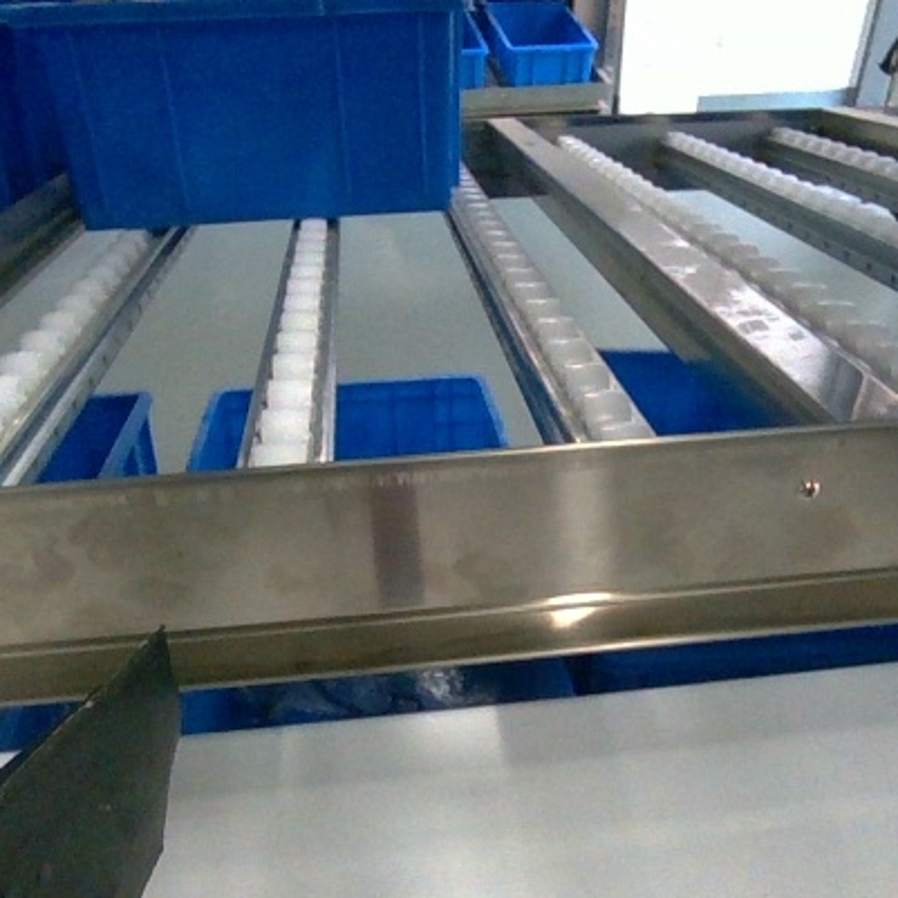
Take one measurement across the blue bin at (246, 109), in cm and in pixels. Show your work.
True span ≈ 30.8 cm
Endpoints: (62, 118), (458, 99)
Apparent span = sqrt((458 - 62)^2 + (118 - 99)^2) = 396 px
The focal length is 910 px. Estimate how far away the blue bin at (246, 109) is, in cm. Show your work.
Distance = focal length * true span / apparent span = 910 * 30.8 / 396 = 70.8 cm
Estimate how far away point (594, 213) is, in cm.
66.4
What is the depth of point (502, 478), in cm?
31.5
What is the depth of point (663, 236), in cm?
60.6
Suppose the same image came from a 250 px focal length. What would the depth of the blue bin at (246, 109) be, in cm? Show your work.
Distance = focal length * true span / apparent span = 250 * 30.8 / 396 = 19.4 cm
